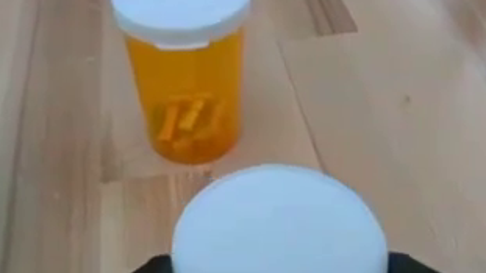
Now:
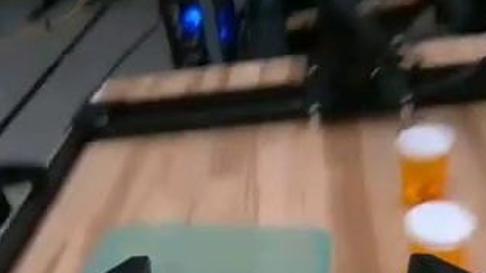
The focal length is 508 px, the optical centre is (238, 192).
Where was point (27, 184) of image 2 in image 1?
out of view
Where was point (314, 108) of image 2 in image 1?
out of view
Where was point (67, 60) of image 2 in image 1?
out of view
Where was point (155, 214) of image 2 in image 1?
out of view
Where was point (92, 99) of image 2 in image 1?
out of view
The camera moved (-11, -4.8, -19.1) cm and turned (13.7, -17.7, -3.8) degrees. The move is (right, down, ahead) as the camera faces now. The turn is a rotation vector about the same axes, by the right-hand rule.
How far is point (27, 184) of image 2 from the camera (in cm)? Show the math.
Match in image 1: out of view, so can't triangulate
Depth: about 61.4 cm
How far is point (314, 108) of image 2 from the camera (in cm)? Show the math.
Match in image 1: out of view, so can't triangulate
Depth: about 62.5 cm
